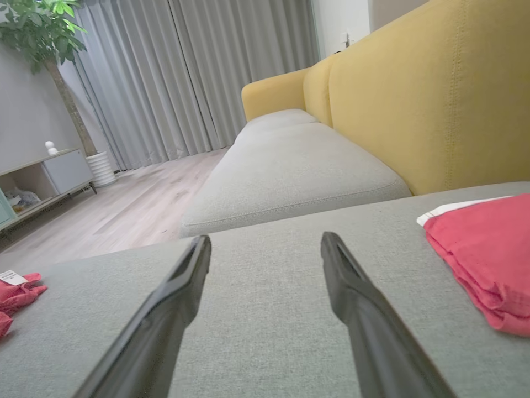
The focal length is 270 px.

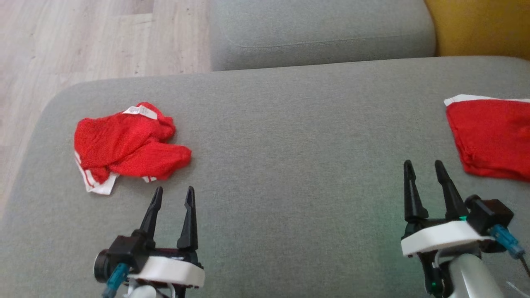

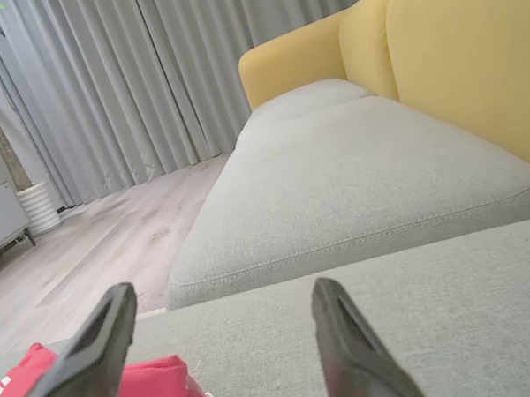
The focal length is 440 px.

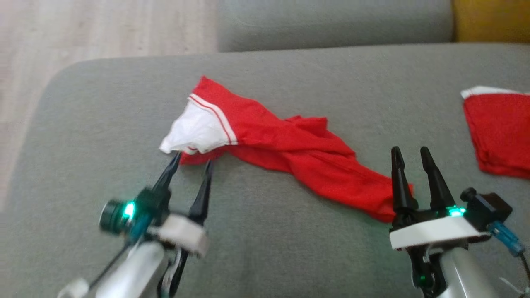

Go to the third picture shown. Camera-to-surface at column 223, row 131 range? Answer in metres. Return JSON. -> {"result_m": 3.815}
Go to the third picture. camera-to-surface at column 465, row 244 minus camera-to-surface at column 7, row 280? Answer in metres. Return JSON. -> {"result_m": -1.921}
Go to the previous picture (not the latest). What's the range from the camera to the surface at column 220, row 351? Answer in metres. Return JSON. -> {"result_m": 0.338}
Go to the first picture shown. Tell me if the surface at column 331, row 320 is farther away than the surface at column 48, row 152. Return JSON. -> {"result": false}
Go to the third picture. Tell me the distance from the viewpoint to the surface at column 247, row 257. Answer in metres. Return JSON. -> {"result_m": 0.624}
